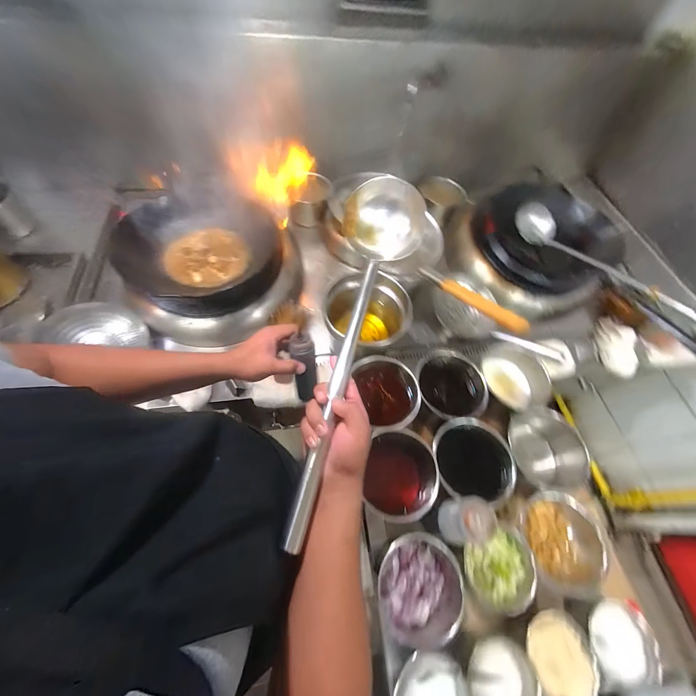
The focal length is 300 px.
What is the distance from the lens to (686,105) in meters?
1.023

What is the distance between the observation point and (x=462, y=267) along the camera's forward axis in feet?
3.778

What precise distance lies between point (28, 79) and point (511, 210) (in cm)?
151.8

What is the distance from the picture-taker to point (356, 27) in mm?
831

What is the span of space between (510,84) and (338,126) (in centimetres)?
68.6

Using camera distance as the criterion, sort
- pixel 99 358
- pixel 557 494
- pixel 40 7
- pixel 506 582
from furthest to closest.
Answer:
pixel 40 7 → pixel 557 494 → pixel 506 582 → pixel 99 358

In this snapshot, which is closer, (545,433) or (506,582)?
(506,582)

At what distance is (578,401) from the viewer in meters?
1.384

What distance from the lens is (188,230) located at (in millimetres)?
933

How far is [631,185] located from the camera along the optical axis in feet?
3.982

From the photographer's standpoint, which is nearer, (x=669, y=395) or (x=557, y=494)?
(x=557, y=494)

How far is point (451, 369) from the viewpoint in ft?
2.489

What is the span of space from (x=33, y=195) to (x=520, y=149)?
1.963 m

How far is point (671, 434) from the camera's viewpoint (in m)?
1.132

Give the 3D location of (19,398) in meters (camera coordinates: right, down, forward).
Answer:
(-0.230, 0.036, 0.209)

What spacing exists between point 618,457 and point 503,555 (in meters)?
1.114

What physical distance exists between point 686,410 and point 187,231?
1858 millimetres

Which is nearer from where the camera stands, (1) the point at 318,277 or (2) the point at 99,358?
(2) the point at 99,358

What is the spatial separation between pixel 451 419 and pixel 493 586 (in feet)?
1.051

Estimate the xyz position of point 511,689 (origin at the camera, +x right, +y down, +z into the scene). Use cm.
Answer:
(28.0, 58.2, 50.9)

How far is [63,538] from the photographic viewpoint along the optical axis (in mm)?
160

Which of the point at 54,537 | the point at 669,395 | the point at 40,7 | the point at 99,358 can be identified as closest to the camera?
the point at 54,537

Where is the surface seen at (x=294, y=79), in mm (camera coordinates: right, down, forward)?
(-165, -822, 913)
